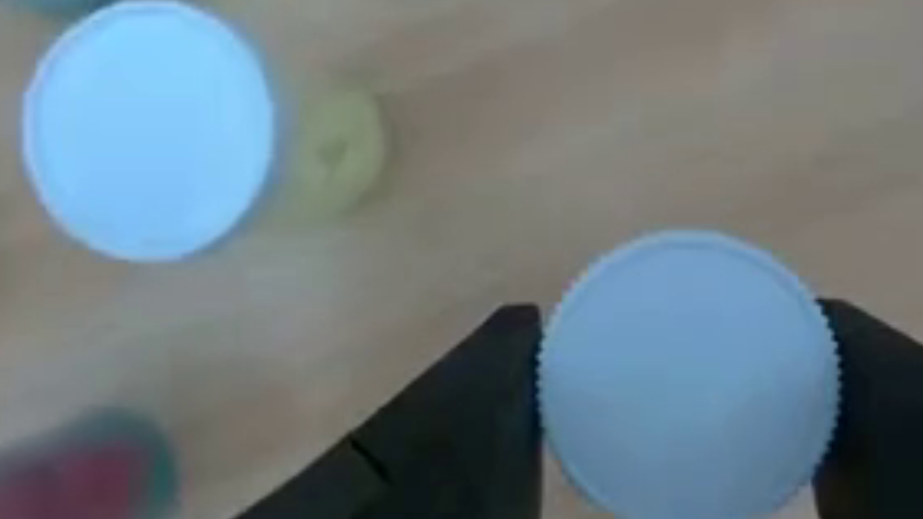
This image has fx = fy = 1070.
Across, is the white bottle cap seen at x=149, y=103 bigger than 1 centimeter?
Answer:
yes
